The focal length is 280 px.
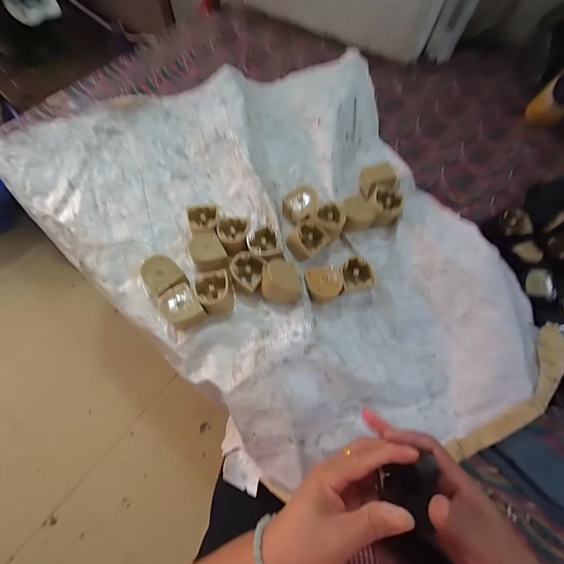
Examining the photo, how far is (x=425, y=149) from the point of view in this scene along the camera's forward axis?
51.8 cm

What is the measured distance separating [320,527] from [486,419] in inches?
9.11

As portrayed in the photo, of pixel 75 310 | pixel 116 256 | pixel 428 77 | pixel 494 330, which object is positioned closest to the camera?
pixel 494 330

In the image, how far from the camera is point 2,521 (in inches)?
32.48

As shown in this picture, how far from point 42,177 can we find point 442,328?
67.1 centimetres

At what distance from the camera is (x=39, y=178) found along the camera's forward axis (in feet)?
1.507

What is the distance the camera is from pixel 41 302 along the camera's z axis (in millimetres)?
1044

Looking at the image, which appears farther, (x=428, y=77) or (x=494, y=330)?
(x=428, y=77)

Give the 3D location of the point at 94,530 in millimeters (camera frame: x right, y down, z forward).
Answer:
(-560, 741, 821)

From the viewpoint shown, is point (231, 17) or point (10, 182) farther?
point (231, 17)

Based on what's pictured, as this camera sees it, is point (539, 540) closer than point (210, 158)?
Yes

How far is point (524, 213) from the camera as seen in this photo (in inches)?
16.48

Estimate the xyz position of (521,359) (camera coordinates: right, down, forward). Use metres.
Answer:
(0.279, 0.091, 0.320)

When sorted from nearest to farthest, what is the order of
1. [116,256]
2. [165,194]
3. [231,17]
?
[116,256]
[165,194]
[231,17]

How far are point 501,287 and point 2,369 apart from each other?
4.729 feet

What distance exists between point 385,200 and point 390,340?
0.213 m

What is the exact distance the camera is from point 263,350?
1.139ft

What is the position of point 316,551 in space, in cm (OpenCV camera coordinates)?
(2.7, 20.8, 21.2)

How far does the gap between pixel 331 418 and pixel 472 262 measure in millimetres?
272

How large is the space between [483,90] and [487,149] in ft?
0.590

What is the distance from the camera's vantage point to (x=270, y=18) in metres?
0.668

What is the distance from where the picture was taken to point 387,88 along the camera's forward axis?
59.3 cm

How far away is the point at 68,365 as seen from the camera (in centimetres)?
98.6
